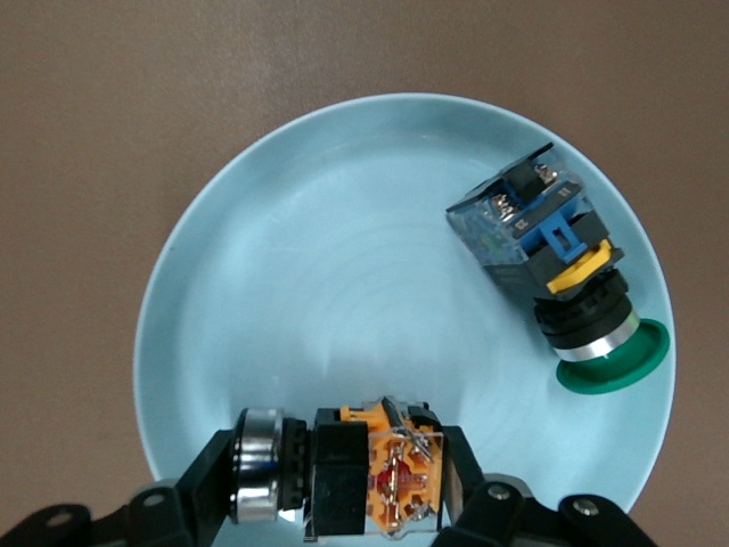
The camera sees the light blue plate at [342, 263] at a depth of 16.2 centimeters.
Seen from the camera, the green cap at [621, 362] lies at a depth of 14.2 centimeters.
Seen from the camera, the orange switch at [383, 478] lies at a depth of 13.3 centimeters.
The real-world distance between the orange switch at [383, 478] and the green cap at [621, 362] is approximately 8.4 centimeters.
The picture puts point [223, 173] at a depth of 13.8 centimeters.
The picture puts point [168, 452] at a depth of 14.5 centimeters.
